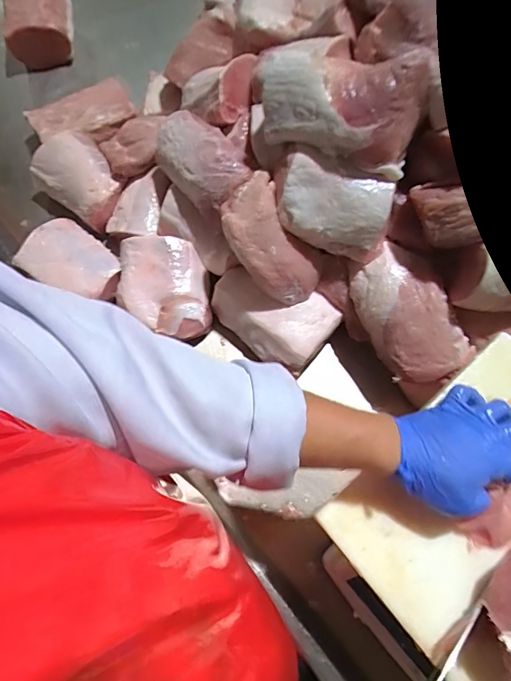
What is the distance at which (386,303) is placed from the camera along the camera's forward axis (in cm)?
54.9

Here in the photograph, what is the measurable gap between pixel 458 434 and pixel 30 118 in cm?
85.8

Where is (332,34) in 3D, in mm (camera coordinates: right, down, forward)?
(114, -448, 594)

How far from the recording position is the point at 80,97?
0.761 meters

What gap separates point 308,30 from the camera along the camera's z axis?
0.686 metres

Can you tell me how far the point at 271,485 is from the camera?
0.341 metres

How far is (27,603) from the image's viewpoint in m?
0.159

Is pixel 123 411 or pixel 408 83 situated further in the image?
pixel 408 83

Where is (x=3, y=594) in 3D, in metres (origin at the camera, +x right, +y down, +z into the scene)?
(-0.095, 0.096, 0.153)

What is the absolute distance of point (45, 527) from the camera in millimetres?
174

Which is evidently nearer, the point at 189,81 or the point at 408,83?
the point at 408,83

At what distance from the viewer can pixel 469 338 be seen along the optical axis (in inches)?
22.06

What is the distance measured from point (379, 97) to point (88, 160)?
0.471 meters

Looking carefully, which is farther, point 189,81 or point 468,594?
point 189,81

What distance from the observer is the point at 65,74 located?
2.988ft

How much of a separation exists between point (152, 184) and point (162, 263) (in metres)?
0.165

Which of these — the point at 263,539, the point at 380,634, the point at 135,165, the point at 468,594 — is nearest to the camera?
the point at 468,594

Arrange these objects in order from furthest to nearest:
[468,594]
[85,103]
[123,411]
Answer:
[85,103]
[468,594]
[123,411]

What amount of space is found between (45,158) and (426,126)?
0.599m

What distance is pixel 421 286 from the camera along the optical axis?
0.557 metres

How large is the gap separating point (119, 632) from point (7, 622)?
0.203 ft

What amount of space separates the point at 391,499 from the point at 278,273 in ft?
1.017

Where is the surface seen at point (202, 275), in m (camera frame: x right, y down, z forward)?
(-0.084, -0.104, 0.650)
